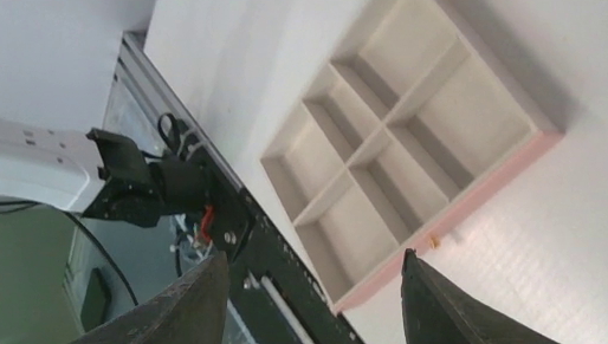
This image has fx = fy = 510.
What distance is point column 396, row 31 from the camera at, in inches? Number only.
15.6
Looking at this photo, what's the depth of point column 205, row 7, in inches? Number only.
24.0
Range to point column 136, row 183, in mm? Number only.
504
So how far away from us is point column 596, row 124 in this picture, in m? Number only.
0.290
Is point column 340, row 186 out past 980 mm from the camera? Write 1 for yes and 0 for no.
0
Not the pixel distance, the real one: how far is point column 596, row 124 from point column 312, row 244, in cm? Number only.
24.4
